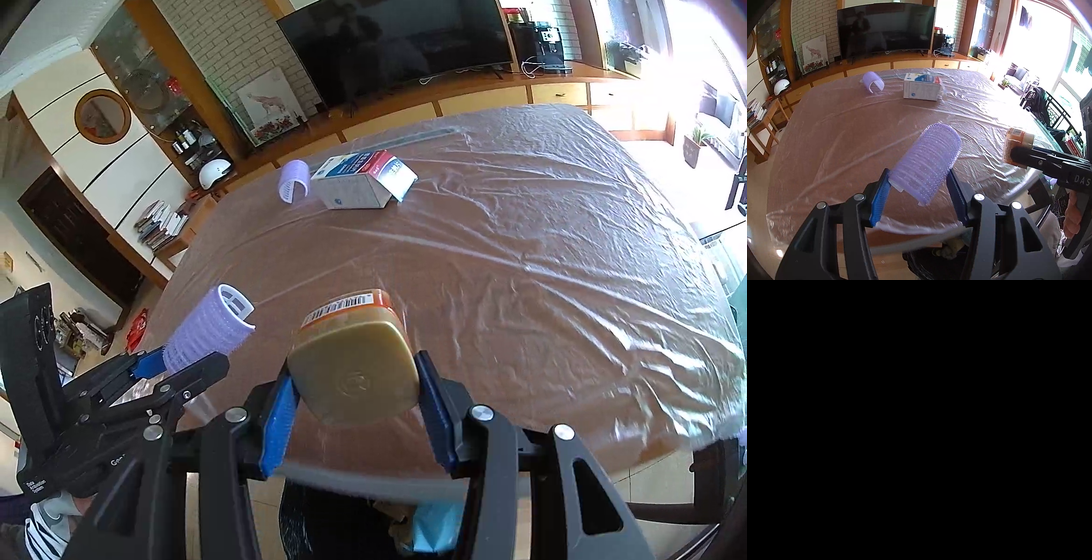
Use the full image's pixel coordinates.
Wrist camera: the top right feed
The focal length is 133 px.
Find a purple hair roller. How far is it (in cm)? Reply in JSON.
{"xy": [927, 165], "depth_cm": 10.5}
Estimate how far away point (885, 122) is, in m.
0.231
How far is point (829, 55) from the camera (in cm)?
126.7
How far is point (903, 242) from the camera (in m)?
0.104
